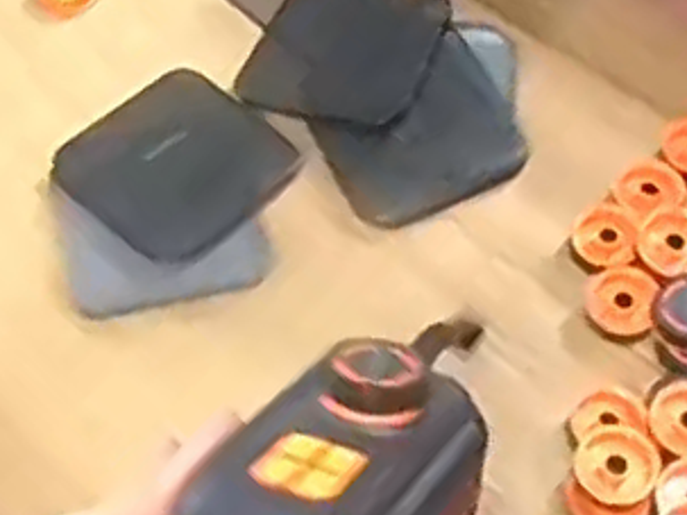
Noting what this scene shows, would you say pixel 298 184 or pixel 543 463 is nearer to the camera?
pixel 543 463

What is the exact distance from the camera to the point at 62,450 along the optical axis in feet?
1.39

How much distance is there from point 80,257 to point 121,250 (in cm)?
1.5

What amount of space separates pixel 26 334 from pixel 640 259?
0.22 m

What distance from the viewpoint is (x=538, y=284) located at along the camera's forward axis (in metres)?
0.46

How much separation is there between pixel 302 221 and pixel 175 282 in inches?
2.11

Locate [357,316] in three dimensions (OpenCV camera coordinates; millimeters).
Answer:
(5, 22, 463)

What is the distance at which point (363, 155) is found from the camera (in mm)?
489

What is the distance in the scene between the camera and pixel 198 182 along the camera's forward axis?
1.579ft

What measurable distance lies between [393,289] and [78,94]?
148mm

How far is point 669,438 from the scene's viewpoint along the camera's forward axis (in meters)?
0.41

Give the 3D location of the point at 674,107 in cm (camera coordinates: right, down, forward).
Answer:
(13.0, -5.9, 49.8)

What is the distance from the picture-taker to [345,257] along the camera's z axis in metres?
0.47

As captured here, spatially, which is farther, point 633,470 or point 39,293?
point 39,293

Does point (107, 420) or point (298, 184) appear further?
point (298, 184)

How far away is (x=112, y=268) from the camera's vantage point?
461 millimetres

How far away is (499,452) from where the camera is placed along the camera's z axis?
0.42 meters

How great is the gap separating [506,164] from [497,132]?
0.01 meters

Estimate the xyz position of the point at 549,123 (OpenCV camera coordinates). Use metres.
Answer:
(0.082, -0.053, 0.506)

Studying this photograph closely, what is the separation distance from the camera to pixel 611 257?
455mm

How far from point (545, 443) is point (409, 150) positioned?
12.9 centimetres
